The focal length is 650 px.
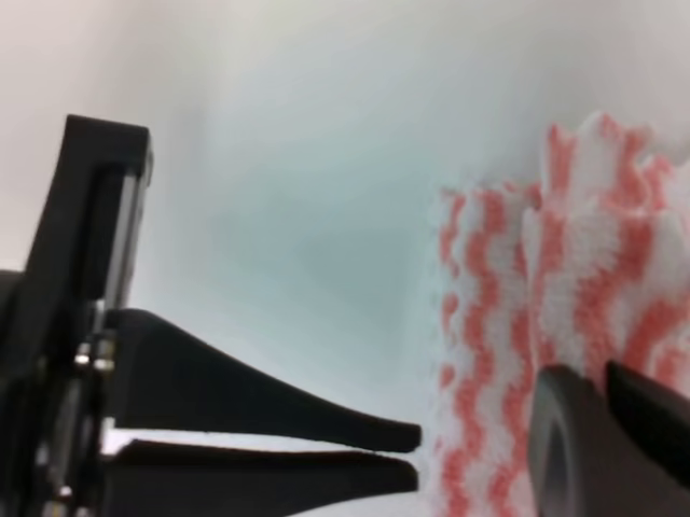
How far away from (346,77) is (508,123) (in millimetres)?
60

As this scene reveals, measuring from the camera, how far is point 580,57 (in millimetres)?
190

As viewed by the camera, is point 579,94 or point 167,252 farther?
point 167,252

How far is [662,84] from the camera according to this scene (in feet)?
0.589

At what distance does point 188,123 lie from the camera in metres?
0.258

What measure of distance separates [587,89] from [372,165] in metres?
0.068

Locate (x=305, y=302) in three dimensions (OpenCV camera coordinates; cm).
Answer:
(-0.9, 0.9, 22.6)

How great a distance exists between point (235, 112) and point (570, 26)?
0.393 feet

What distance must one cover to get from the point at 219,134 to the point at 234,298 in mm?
64

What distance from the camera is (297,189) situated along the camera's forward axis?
0.760 ft

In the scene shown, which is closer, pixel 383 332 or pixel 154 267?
pixel 383 332

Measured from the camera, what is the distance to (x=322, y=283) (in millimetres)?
223

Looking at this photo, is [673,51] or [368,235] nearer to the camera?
[673,51]

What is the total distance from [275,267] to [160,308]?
53mm

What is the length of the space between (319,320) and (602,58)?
0.117m

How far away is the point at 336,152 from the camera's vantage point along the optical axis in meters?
0.225

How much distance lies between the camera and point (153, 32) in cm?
26.8

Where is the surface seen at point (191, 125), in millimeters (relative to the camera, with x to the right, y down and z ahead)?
(-55, -59, 257)

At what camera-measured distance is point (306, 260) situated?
22.7 centimetres

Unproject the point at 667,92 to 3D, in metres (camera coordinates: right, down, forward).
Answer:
(0.091, -0.050, 0.179)

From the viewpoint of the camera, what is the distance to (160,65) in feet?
0.874
